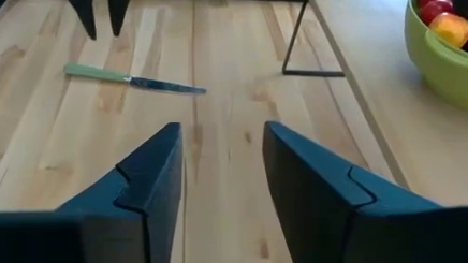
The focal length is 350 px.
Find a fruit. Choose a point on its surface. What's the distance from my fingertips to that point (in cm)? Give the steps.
Where the fingertips would meet: pixel (230, 141), depth ≈ 10.9 cm
Fruit: pixel (452, 28), depth ≈ 26.5 cm
Ahead = object depth − fingertip depth = 26.5 − 10.9 = 15.6 cm
Right of the fingertips ≈ 18.6 cm
Down from the fingertips ≈ -5.9 cm
Distance = √(ahead² + right² + down²) = √(15.6² + 18.6² + (-5.9)²) = 25.0 cm
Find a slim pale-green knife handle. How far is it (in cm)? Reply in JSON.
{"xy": [73, 69], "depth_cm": 53.7}
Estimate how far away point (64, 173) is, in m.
0.410
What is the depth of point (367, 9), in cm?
43.3
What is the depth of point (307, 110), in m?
0.506
